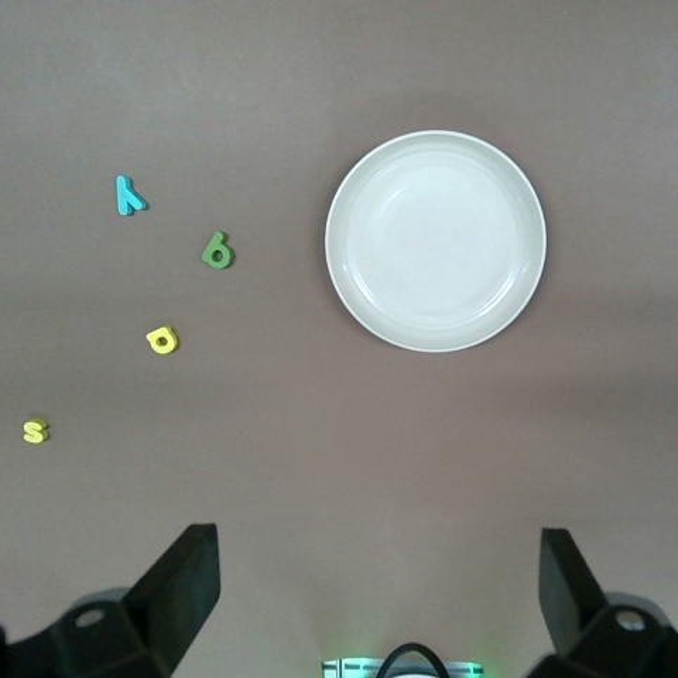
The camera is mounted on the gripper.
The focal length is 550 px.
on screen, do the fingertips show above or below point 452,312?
In the photo, the fingertips are below point 452,312.
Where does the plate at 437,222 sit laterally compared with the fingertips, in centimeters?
3 cm right, more or less.
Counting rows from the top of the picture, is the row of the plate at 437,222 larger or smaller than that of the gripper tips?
The row number is smaller for the plate at 437,222.
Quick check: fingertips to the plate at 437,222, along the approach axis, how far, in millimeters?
That'd be 358 mm.
